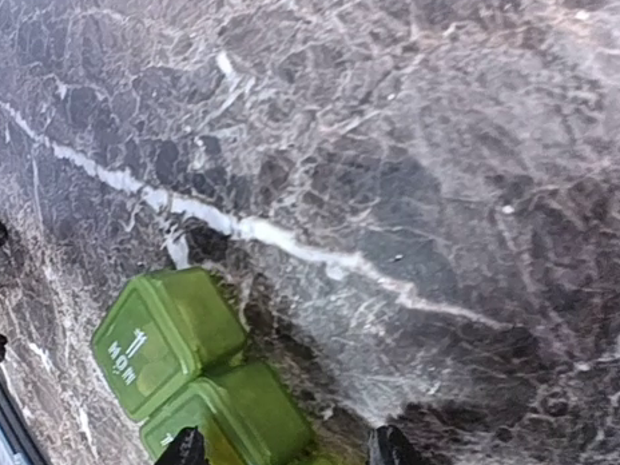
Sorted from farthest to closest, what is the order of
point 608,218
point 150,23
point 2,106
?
point 2,106
point 150,23
point 608,218

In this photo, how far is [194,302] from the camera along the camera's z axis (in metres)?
0.106

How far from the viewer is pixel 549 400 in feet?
0.249

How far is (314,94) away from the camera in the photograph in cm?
9.7

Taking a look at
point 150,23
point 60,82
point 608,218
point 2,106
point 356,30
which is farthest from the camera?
point 2,106

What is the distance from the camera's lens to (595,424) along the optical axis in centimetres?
7.1

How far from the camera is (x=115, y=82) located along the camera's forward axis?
0.138 meters

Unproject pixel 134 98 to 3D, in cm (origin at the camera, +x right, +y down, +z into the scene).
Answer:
(-5.5, -4.2, 13.2)

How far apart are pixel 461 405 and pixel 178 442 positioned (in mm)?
58

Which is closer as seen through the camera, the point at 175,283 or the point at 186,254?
the point at 175,283

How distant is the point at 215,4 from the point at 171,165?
0.153 feet

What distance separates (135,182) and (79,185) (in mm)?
39

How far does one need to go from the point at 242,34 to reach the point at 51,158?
0.115 metres

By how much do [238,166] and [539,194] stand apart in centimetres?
7.0

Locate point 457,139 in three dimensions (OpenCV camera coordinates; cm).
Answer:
(2.8, -1.7, 8.1)

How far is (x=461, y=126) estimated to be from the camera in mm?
80

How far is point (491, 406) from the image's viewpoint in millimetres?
83

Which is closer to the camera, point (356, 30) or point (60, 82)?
point (356, 30)

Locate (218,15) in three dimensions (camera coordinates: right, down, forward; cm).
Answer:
(-2.4, -5.7, 10.9)

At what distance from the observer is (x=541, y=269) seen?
7.5 centimetres

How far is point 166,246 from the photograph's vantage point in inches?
5.15

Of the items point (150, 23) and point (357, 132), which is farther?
point (150, 23)

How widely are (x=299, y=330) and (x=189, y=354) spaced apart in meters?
0.027
